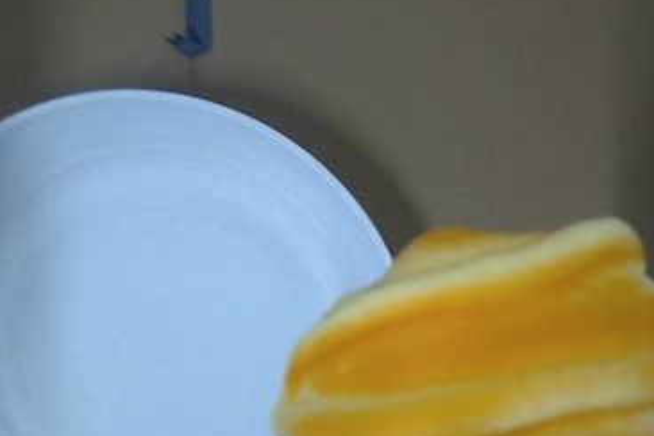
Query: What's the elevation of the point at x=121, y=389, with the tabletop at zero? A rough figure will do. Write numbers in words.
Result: zero inches
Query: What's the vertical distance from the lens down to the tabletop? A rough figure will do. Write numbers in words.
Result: thirteen inches
